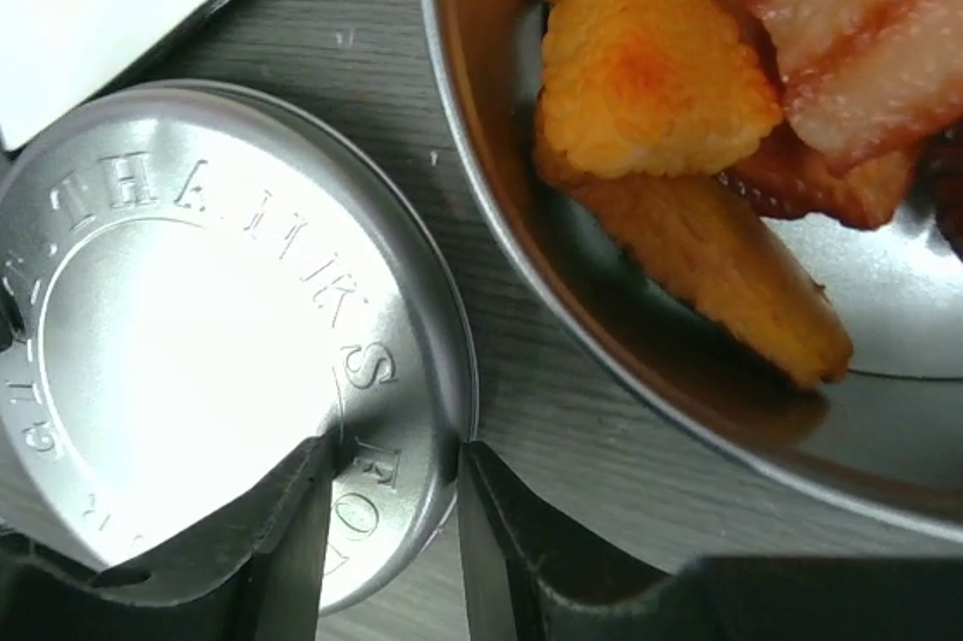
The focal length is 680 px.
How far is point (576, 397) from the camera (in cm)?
15.6
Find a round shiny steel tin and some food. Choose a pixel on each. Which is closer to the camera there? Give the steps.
Round shiny steel tin: at (223, 286), depth ≈ 14.5 cm
Food: at (674, 50), depth ≈ 8.5 cm
Comparison: 8.5 < 14.5
Closer: food
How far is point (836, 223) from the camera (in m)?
0.12
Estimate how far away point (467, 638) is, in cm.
19.3
